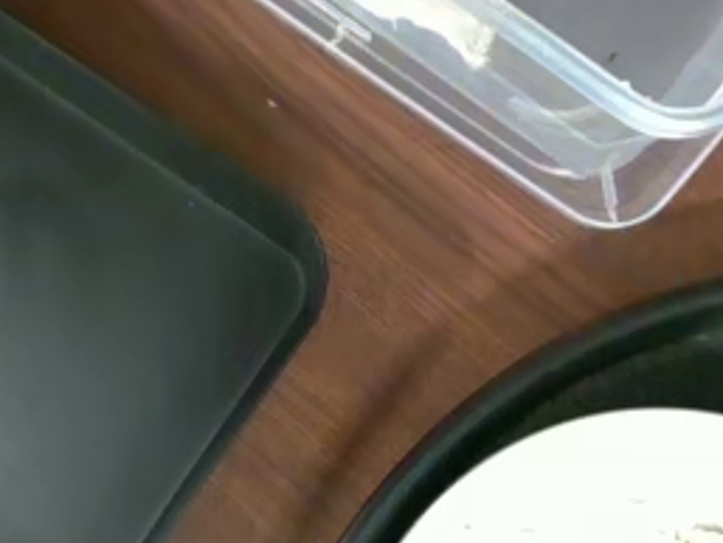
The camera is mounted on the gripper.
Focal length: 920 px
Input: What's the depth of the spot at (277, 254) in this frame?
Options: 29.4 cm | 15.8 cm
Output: 29.4 cm
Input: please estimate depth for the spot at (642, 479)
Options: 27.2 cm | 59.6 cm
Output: 27.2 cm
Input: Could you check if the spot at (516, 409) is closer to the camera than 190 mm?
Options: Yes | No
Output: No
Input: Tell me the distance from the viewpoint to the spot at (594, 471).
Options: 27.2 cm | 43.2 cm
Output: 27.2 cm
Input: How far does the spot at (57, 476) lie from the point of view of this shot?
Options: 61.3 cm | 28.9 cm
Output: 28.9 cm
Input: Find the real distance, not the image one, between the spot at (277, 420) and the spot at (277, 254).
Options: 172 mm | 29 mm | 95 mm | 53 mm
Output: 53 mm
